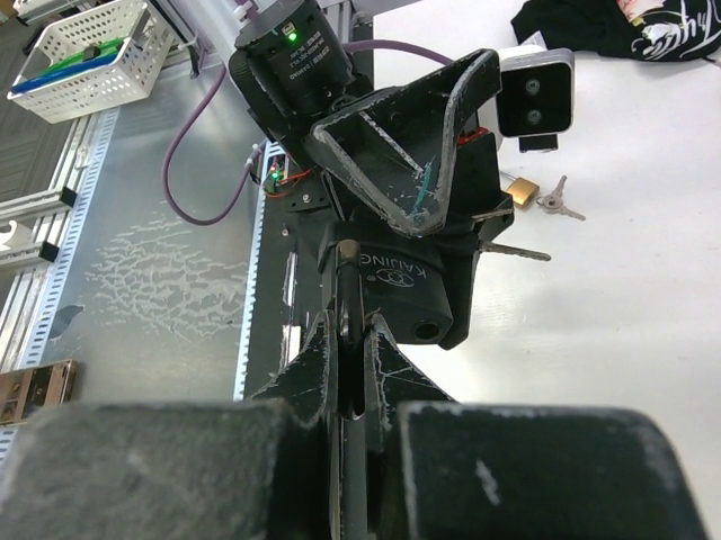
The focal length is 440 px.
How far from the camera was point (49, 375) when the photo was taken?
1.945 feet

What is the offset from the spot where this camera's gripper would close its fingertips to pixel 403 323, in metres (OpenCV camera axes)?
(0.020, 0.005, 0.032)

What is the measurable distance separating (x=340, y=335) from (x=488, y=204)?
17.3 cm

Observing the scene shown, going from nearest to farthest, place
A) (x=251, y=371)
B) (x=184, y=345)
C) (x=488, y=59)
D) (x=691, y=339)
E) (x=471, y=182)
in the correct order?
1. (x=488, y=59)
2. (x=471, y=182)
3. (x=691, y=339)
4. (x=251, y=371)
5. (x=184, y=345)

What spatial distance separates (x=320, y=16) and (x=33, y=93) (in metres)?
0.818

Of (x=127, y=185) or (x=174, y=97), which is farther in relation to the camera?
(x=174, y=97)

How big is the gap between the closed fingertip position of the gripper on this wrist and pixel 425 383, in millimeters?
65

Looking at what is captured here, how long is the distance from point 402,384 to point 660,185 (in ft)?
1.563

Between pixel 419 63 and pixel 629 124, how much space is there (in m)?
0.289

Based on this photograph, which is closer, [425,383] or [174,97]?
[425,383]

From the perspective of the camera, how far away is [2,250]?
2.412ft

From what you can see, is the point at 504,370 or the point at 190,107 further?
the point at 190,107

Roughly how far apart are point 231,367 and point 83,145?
23.30 inches

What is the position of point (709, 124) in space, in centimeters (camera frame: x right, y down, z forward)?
(36.1, -15.2, 45.0)

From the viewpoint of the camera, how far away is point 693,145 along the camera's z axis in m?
0.446

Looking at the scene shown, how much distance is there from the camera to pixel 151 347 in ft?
1.872

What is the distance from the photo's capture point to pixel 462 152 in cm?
24.1

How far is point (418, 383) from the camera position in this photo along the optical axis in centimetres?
8.7

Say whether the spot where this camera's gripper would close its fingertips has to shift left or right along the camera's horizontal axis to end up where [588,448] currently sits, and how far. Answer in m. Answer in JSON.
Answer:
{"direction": "right", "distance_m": 0.019}

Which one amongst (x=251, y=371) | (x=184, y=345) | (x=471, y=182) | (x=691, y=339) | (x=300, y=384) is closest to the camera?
(x=300, y=384)

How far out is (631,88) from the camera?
1.628 feet

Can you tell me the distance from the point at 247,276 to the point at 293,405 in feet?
1.672

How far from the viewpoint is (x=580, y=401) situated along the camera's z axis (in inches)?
15.31

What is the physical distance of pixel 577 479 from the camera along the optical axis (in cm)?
3.1

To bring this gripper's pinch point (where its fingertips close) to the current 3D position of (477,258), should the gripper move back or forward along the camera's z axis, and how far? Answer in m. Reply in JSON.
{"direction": "forward", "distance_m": 0.084}

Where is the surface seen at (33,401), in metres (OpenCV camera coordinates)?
(-0.438, 0.174, 0.582)

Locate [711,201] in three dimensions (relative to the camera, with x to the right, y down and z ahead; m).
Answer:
(0.339, -0.067, 0.419)
